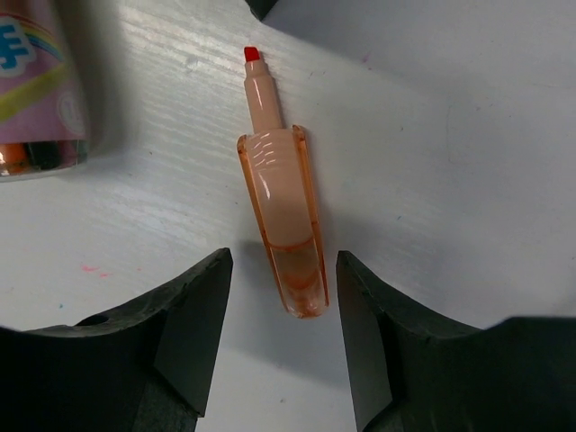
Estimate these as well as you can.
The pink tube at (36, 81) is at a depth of 11 centimetres.
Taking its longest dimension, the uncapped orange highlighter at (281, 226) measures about 11 centimetres.
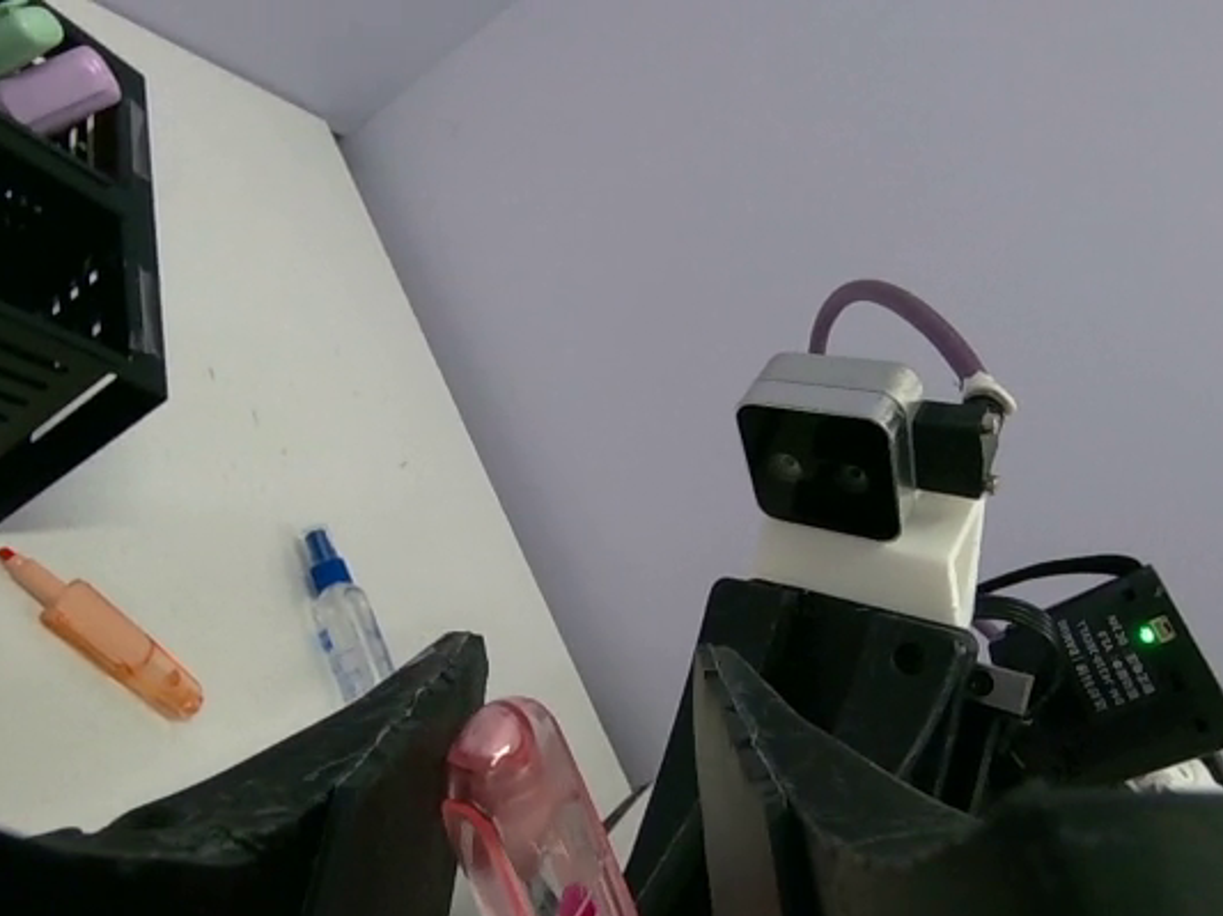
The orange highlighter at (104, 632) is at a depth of 41 centimetres.
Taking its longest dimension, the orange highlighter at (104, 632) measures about 11 centimetres.
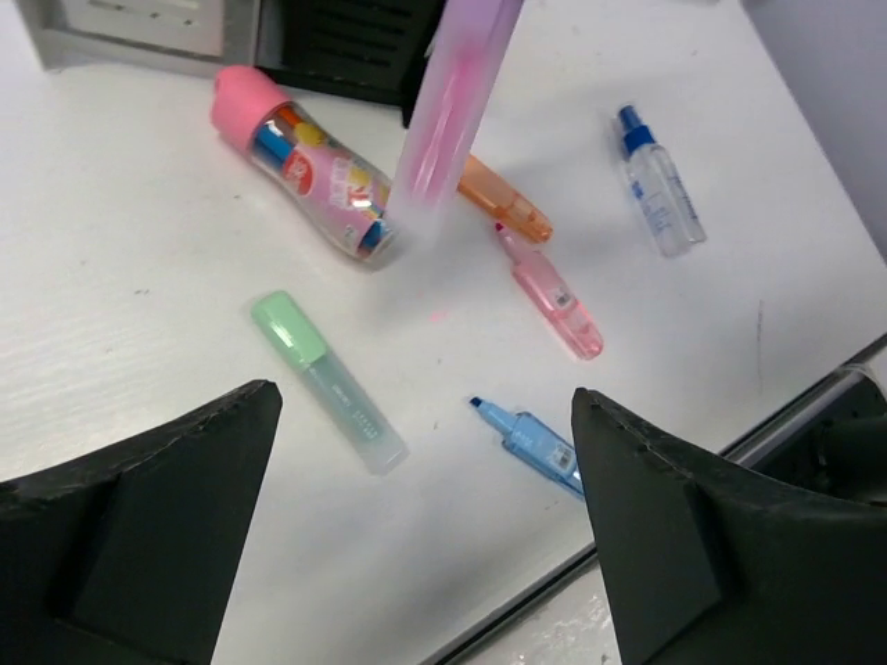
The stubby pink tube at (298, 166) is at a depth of 30 centimetres.
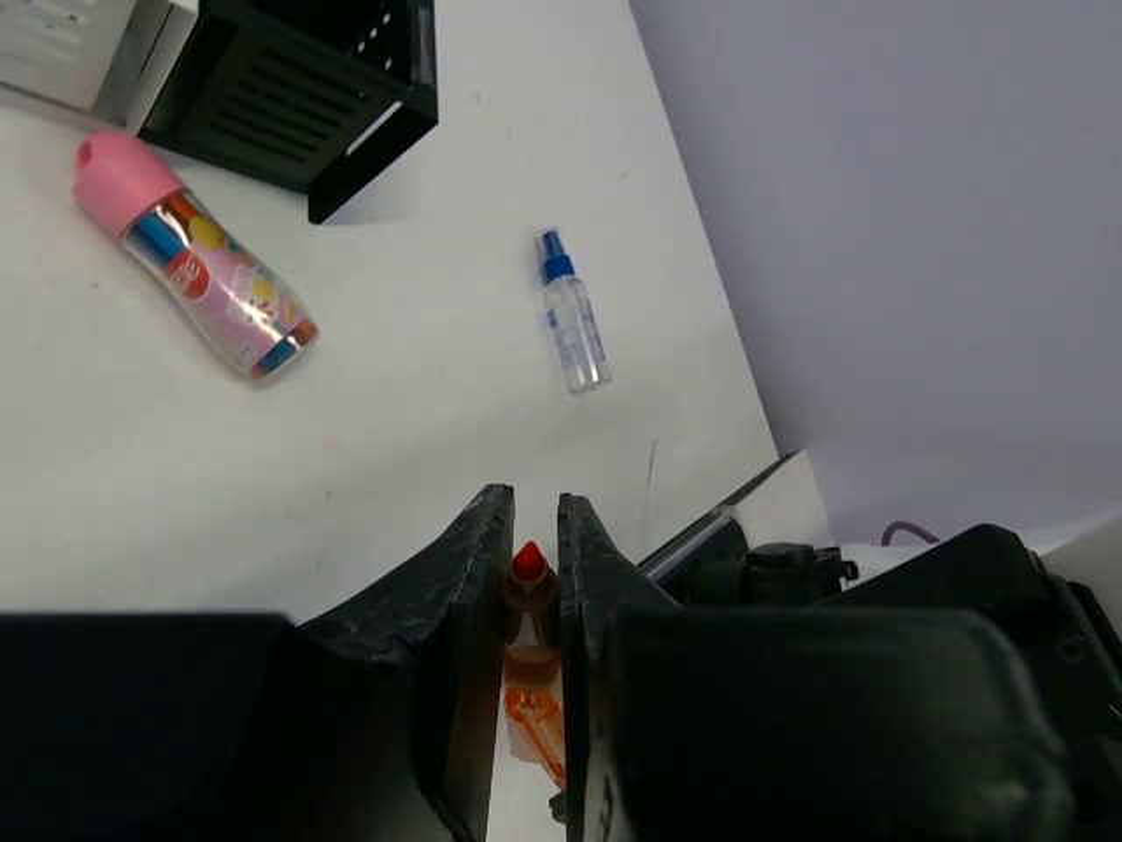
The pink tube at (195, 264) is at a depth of 33 centimetres.
